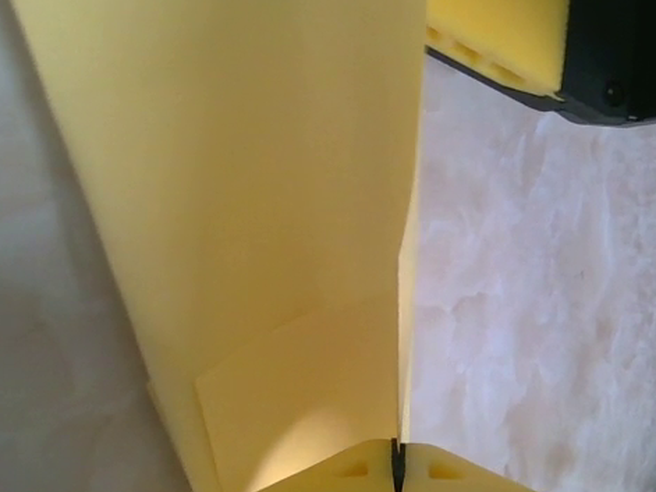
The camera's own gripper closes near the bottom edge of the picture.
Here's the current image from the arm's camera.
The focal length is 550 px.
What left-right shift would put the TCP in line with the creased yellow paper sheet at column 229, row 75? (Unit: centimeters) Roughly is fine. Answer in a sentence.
Compared with the fingertips, the creased yellow paper sheet at column 229, row 75 sits off to the side by 3 cm to the left.
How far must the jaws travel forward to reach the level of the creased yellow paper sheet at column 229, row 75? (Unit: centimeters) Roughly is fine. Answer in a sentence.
The gripper's remaining advance to be level with the creased yellow paper sheet at column 229, row 75 is 4 cm.
